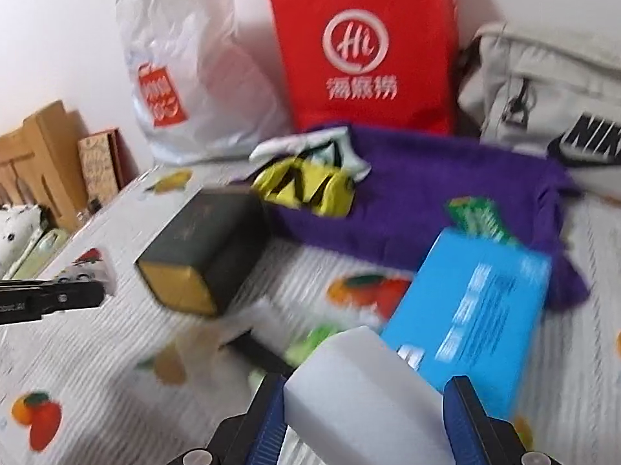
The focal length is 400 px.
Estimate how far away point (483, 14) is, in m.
0.46
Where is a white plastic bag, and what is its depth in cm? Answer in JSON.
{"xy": [202, 98], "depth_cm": 46.3}
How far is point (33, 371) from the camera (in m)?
0.30
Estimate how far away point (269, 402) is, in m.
0.10
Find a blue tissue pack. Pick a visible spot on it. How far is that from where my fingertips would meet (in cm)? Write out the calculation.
Where the fingertips would meet: pixel (370, 392), depth: about 12.9 cm
Blue tissue pack: pixel (468, 317), depth: about 23.2 cm
Ahead = object depth - fingertip depth = 23.2 - 12.9 = 10.3 cm
Right of the fingertips: about 5.9 cm
Down from the fingertips: about -1.6 cm
Straight-line distance = sqrt(ahead^2 + right^2 + down^2) = sqrt(10.3^2 + 5.9^2 + (-1.6)^2) = 12.0 cm
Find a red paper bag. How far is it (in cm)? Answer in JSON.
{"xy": [367, 34], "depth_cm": 42.7}
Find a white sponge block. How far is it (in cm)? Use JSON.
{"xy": [357, 402], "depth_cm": 10.3}
